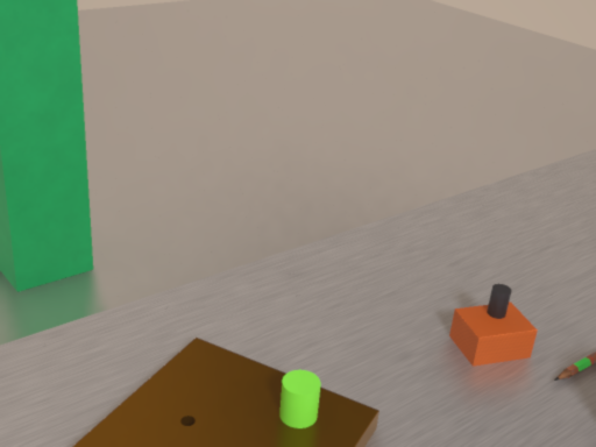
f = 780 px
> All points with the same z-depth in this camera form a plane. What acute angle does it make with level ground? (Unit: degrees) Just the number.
62
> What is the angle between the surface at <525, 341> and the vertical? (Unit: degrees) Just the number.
0
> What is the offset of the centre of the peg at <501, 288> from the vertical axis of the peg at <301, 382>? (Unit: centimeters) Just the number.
23.8
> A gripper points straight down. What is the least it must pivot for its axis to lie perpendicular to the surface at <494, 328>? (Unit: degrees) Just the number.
1
